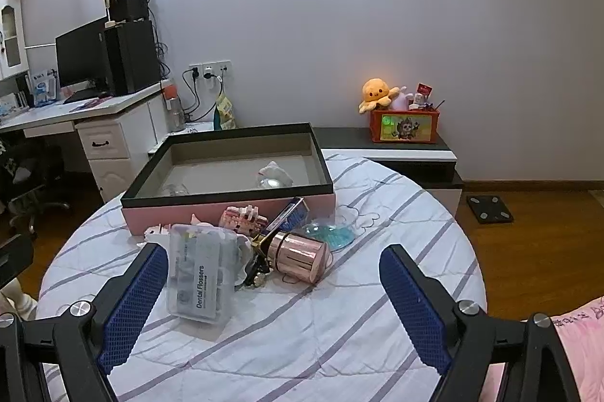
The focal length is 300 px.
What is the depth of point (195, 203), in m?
0.357
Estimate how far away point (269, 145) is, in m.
0.562
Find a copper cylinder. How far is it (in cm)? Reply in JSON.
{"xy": [297, 256], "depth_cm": 28.1}
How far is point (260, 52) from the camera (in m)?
1.458
